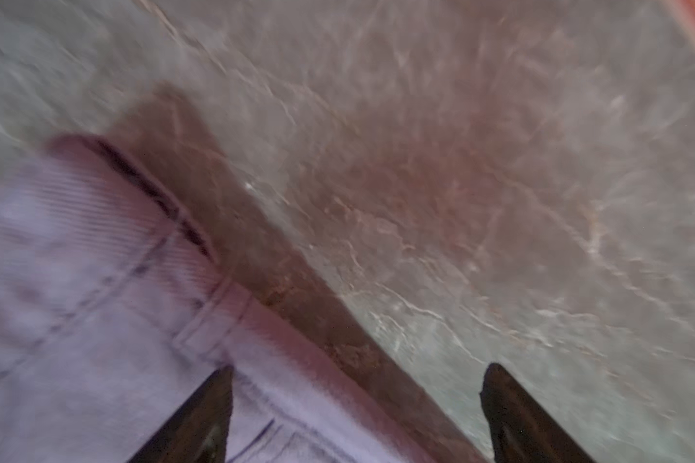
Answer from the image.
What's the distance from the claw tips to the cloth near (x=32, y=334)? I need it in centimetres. 9.3 cm.
